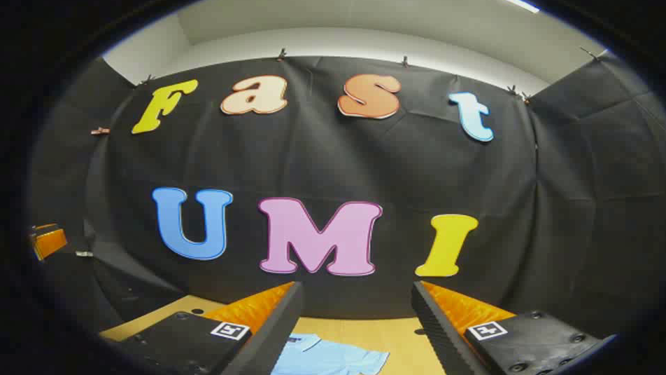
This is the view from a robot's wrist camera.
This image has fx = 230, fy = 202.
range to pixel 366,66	0.74 metres.
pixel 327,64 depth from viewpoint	0.72 metres.
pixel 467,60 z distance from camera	1.11 metres.
